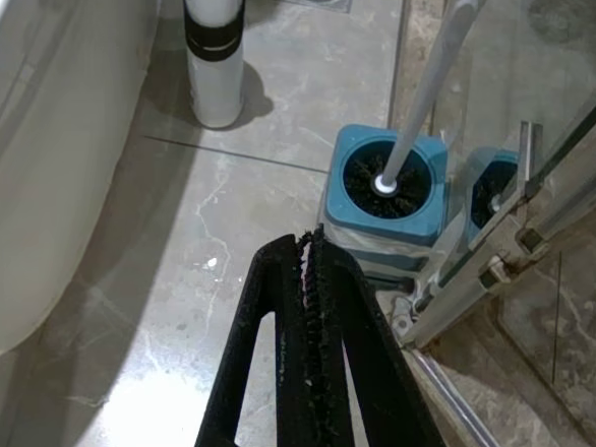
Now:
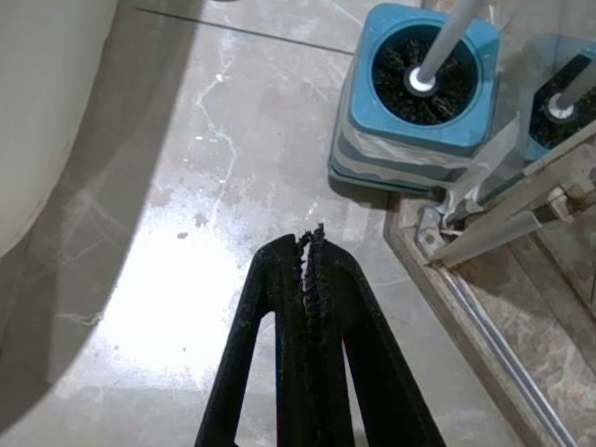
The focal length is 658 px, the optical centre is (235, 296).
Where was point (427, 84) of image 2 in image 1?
[390, 187]
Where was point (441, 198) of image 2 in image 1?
[411, 289]
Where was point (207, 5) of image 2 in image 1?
[206, 134]
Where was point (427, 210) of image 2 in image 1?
[399, 300]
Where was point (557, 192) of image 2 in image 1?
[495, 259]
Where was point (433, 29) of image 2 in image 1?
[392, 143]
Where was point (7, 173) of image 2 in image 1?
[30, 266]
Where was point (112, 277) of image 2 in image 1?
[117, 364]
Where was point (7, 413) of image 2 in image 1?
out of view
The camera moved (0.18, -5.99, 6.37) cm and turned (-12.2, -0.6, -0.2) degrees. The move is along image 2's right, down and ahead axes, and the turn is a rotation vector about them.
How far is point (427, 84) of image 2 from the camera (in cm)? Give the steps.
In image 1: (390, 187)
Lens distortion: small
Without the rotation = (390, 187) rotated by (12.2, 0.6, 0.2) degrees = (408, 36)
Parallax in y = 36 - 84 = -48 px
Pixels from centre = 36 - 296 = -260 px
Depth = (focal length * move down - pixels from centre * move ahead) / parallax = (658 * (-5.99) - (-260) * 6.37) / (-48) = (-3941.42 - (-1656.2)) / (-48) = -2285.22 / (-48) = 47.6 cm
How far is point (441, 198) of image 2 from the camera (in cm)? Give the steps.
In image 1: (411, 289)
Lens distortion: small
Without the rotation = (411, 289) rotated by (12.2, 0.6, 0.2) degrees = (423, 147)
Parallax in y = 147 - 198 = -51 px
Pixels from centre = 147 - 296 = -149 px
Depth = (focal length * move down - pixels from centre * move ahead) / parallax = (658 * (-5.99) - (-149) * 6.37) / (-51) = (-3941.42 - (-949.13)) / (-51) = -2992.29 / (-51) = 58.7 cm
